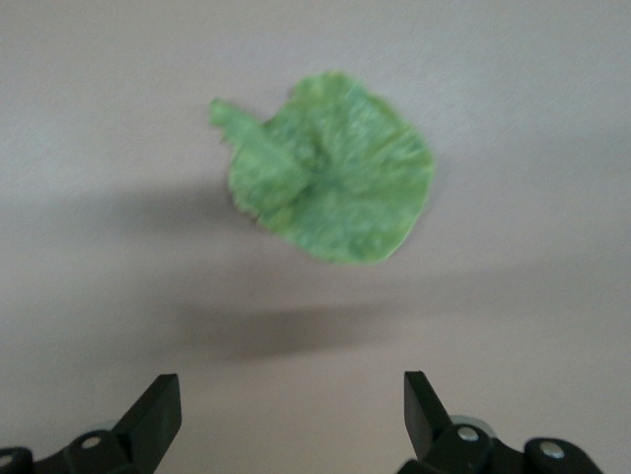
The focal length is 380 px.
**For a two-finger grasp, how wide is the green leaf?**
11.9 cm

